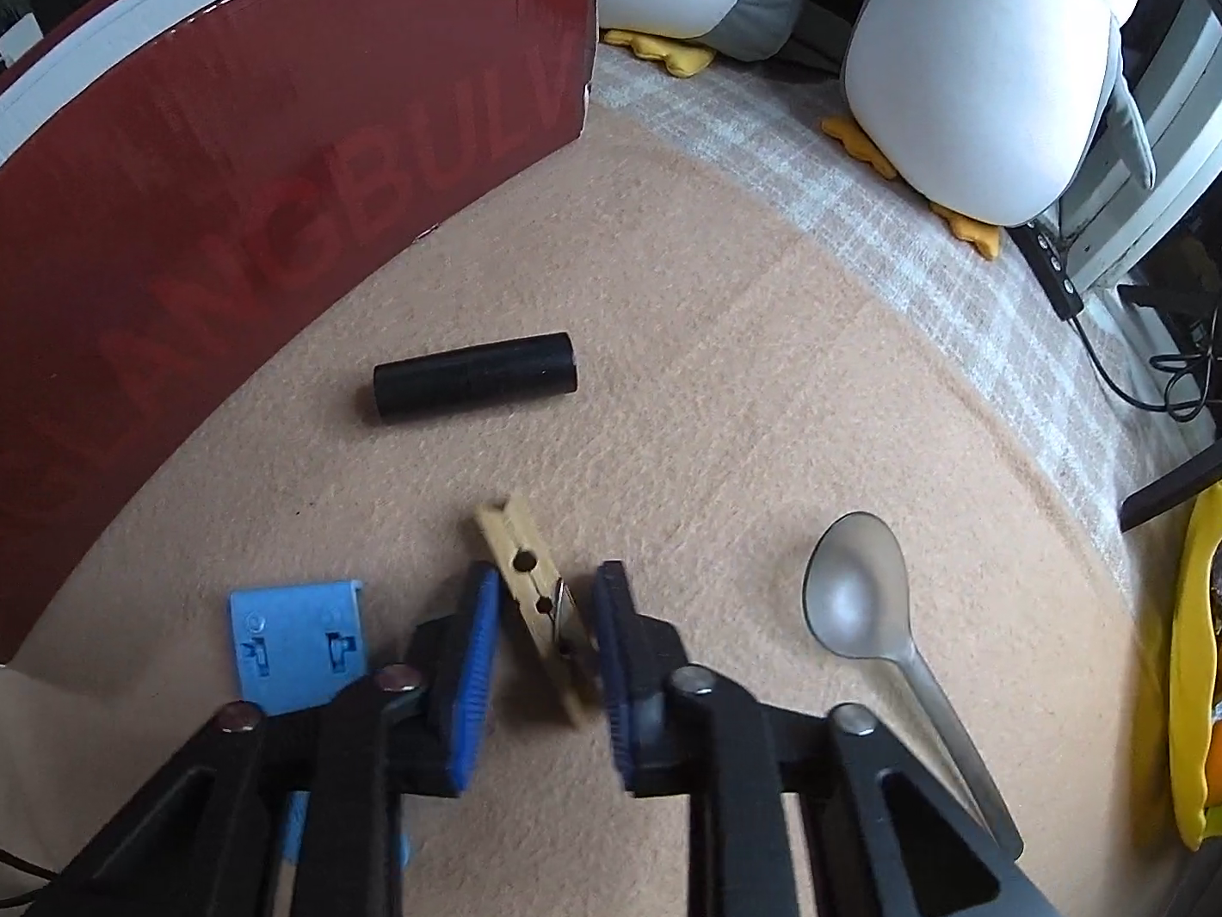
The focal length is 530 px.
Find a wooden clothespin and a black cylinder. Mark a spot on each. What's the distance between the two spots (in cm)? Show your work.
Wooden clothespin: at (534, 600), depth ≈ 12.0 cm
Black cylinder: at (474, 376), depth ≈ 13.4 cm
Gap in the image plane ≈ 5.6 cm
Depth gap = 13.4 - 12.0 = 1.4 cm
Straight-line distance = sqrt(gap in the image plane^2 + depth gap^2) = sqrt(5.6^2 + 1.4^2) = 5.8 cm
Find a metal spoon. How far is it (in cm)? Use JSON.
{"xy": [857, 600], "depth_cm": 11.6}
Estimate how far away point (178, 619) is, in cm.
12.2
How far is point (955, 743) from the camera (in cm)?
10.6
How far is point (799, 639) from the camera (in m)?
0.12
